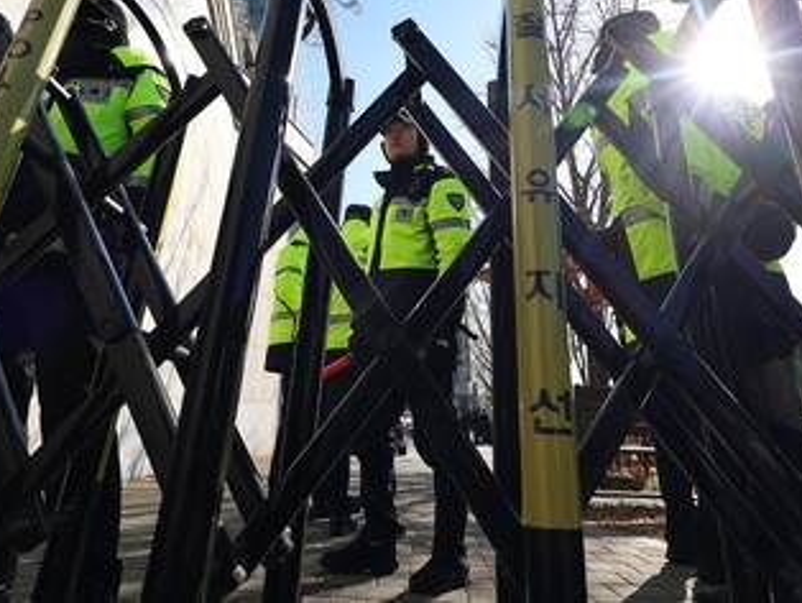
**Question:** What's the length of the vector from the dark trousers seen at x=60, y=394 to the police officer seen at x=402, y=279, in centimetres? Round it. Write numbers in words.
**Answer:** one hundred thirty-eight centimetres

**Question:** Could you figure out which of the police officer seen at x=402, y=279 and the dark trousers seen at x=60, y=394 is farther away?
**Answer:** the police officer

**Question:** How long is the police officer seen at x=402, y=279 at its longest point, in centimetres? Round it. Write numbers in words.
**Answer:** one hundred eighty centimetres

